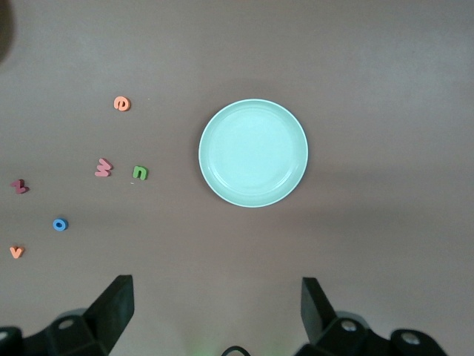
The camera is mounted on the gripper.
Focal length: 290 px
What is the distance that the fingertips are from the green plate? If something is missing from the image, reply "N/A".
around 39.3 centimetres

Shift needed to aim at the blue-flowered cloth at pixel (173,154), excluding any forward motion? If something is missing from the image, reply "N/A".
N/A

